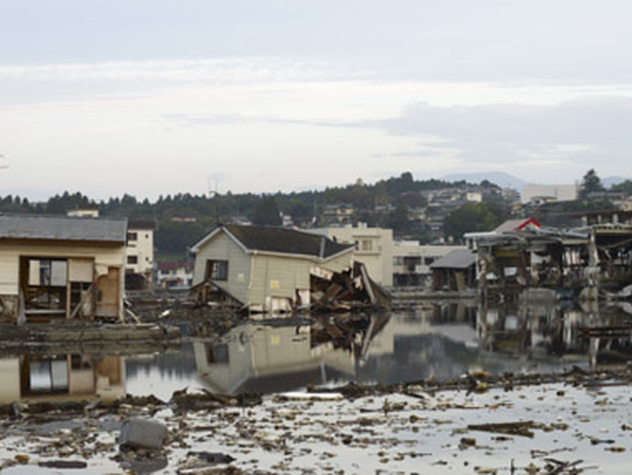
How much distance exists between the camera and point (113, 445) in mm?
14753

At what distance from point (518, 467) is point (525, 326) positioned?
1235 inches

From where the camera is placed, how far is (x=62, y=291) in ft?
132

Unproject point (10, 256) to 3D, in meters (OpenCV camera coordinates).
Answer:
(-10.27, 0.66, 38.25)

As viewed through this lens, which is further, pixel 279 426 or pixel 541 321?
pixel 541 321

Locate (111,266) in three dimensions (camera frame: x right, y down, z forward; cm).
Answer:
(-703, 101, 3893)

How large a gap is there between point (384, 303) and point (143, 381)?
130ft

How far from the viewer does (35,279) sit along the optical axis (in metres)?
43.5

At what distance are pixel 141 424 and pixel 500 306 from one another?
5312 cm

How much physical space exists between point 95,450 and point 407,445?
404 centimetres

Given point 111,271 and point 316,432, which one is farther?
point 111,271

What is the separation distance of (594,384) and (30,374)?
12070 millimetres

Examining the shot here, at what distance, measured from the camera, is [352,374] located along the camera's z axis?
82.0 ft

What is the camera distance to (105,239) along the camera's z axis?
1497 inches

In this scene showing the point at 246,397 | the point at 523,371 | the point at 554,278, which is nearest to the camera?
the point at 246,397

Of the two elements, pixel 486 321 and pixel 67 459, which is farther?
pixel 486 321

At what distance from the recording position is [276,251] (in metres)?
56.5

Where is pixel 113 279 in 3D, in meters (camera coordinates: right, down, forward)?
(-6.98, 1.47, 38.94)

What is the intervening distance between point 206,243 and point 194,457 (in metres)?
45.2

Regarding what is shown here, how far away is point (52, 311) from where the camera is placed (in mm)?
39148

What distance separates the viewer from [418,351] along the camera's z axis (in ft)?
104

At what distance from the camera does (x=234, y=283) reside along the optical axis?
186 feet

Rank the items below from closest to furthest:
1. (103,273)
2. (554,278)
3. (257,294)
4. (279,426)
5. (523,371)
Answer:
(279,426)
(523,371)
(103,273)
(257,294)
(554,278)
